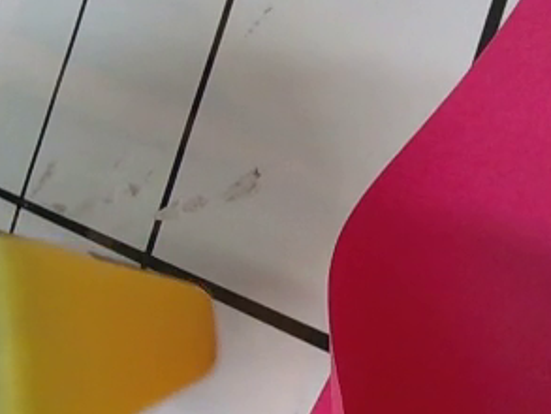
Subtracting the depth of the surface at (145,360) from that of the surface at (480,34) gives 1.9 in.
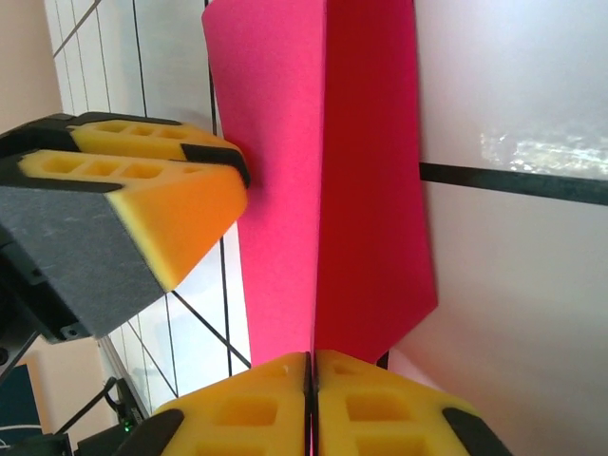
Subtracting the depth of the surface at (315,164) from that of the surface at (254,154) gives 1.1 in.
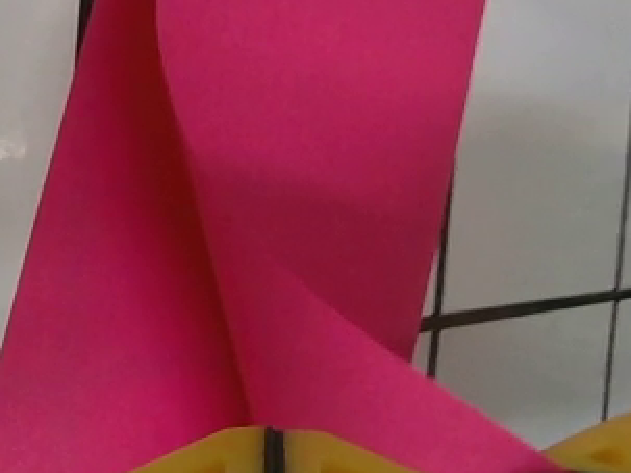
Subtracting the depth of the surface at (284,467) from that of the surface at (178,294) gives 2.2 in.
